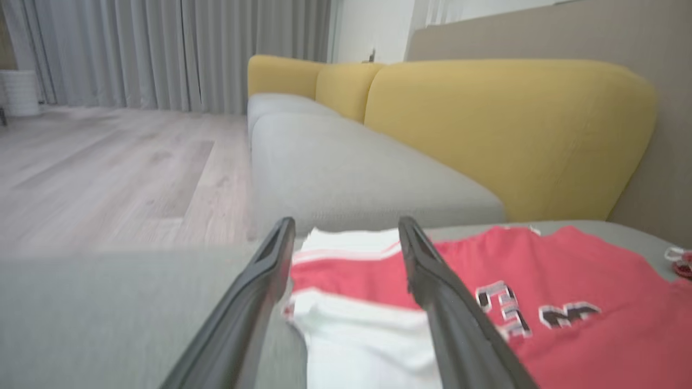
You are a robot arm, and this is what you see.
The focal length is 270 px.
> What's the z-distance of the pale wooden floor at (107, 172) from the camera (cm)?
125.8
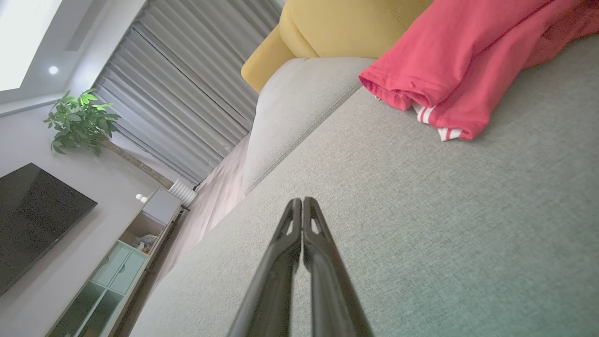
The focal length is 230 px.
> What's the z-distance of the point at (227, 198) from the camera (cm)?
211.8
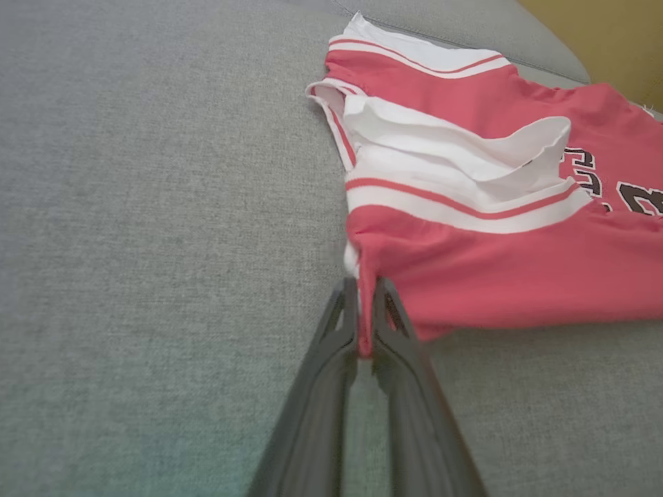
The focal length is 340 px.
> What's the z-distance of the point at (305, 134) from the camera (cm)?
18.4
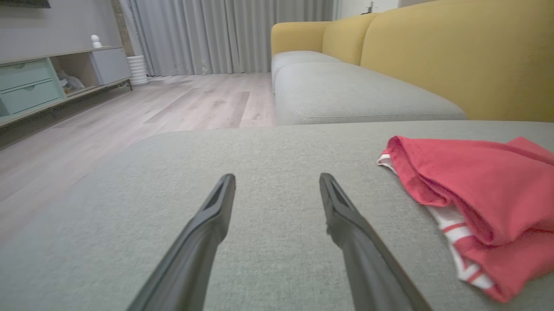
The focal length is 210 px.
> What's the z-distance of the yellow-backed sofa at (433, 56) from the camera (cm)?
80.2
